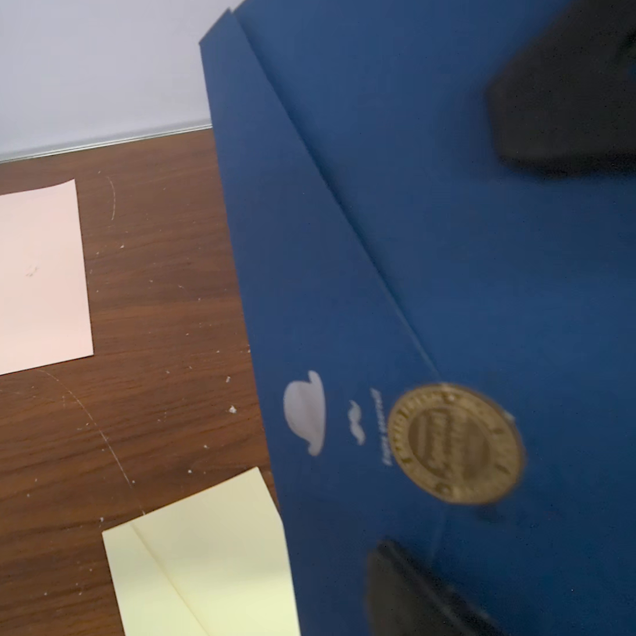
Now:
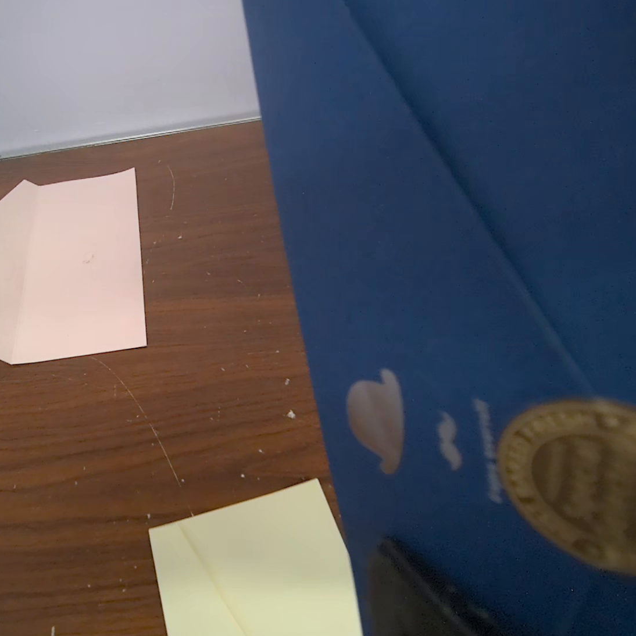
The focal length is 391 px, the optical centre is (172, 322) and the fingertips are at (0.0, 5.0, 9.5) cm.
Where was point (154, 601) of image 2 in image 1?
[111, 600]
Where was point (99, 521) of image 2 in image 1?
[53, 529]
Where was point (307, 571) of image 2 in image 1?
[252, 552]
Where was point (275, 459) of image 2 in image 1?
[219, 453]
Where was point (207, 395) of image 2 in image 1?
[153, 398]
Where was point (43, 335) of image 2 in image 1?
out of view
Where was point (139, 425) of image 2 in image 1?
[89, 432]
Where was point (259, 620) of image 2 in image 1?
[209, 605]
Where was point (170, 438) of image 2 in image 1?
[120, 442]
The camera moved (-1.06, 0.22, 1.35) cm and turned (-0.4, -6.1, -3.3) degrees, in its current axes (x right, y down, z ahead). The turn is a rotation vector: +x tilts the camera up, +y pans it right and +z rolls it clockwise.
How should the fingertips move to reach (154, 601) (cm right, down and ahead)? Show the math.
Same point in image 1: (111, 600)
Lens distortion: small
Without the rotation = (111, 600) rotated by (0.4, 6.1, 3.3) degrees = (138, 590)
Shift in x = 138 - 154 = -16 px
Pixels from centre = 138 - 172 = -34 px
Depth = (focal length * move right - pixels from centre * move ahead) / shift = (391 * (-1.06) - (-34) * 1.35) / (-16) = (-414.46 - (-45.9)) / (-16) = -368.56 / (-16) = 23.0 cm
Right of the camera: about -1.0 cm
Down from the camera: about 15.3 cm
Offset = (right, down, depth) - fingertips = (-1.0, 15.3, 23.0) - (0.0, 5.0, 9.5) = (-1.0, 10.3, 13.5) cm
Is that point where the fingertips would close? no
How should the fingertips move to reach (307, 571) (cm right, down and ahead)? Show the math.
Same point in image 1: (252, 552)
Lens distortion: small
Without the rotation = (252, 552) rotated by (0.4, 6.1, 3.3) degrees = (282, 560)
Shift in x = 282 - 307 = -25 px
Pixels from centre = 282 - 172 = 110 px
Depth = (focal length * move right - pixels from centre * move ahead) / shift = (391 * (-1.06) - 110 * 1.35) / (-25) = (-414.46 - 148.5) / (-25) = -562.96 / (-25) = 22.5 cm
Right of the camera: about 7.8 cm
Down from the camera: about 13.3 cm
Offset = (right, down, depth) - fingertips = (7.8, 13.3, 22.5) - (0.0, 5.0, 9.5) = (7.8, 8.3, 13.0) cm
Is that point where the fingertips would close? no
